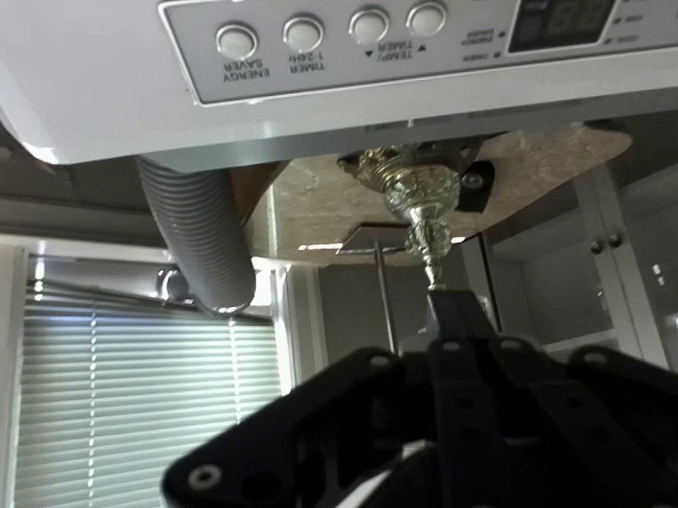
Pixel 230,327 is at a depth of 1.29 m.
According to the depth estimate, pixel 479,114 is 0.29 m from the camera.
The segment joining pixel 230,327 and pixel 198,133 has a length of 1.09 m.
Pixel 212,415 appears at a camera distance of 1.20 m.
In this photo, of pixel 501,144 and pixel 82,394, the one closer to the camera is pixel 501,144.
